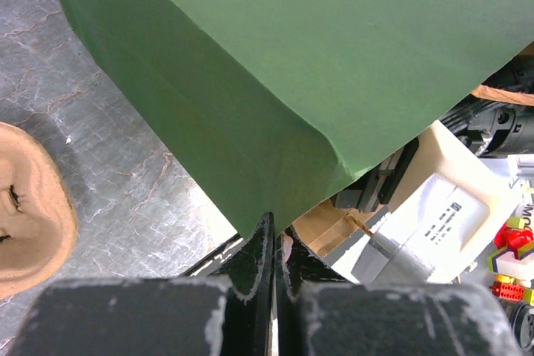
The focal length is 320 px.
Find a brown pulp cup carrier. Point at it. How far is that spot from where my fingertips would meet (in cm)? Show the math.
Where the fingertips would meet: at (274, 219), depth ≈ 14.9 cm
Brown pulp cup carrier: at (17, 211), depth ≈ 22.2 cm
Forward = object depth - fingertip depth = 22.2 - 14.9 = 7.3 cm
Right of the fingertips ≈ -18.1 cm
Down from the fingertips ≈ 0.4 cm
Straight-line distance = √(forward² + right² + down²) = √(7.3² + (-18.1)² + 0.4²) = 19.5 cm
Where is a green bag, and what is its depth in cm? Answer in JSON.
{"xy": [283, 89], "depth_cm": 10.9}
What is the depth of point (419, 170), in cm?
13.4
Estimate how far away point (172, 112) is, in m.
0.174
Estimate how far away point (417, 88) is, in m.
0.115
